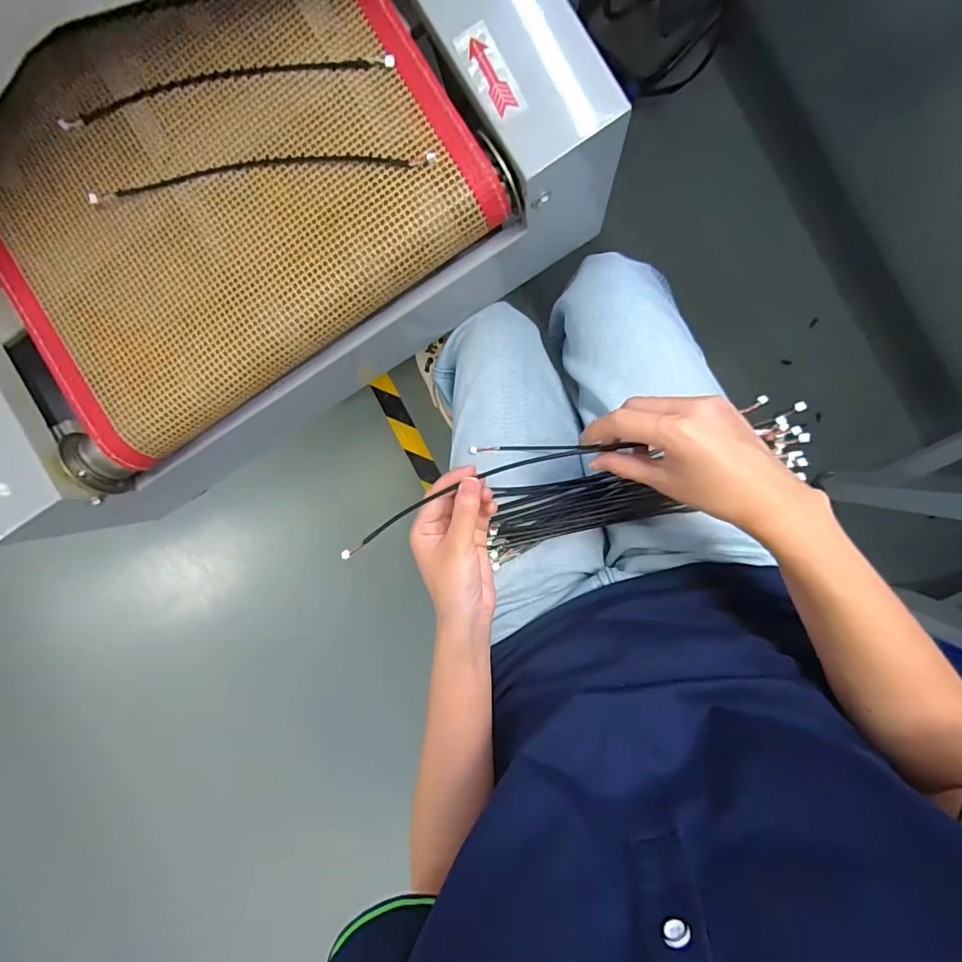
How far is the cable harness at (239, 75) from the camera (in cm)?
38.1
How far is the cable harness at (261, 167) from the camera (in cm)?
38.0
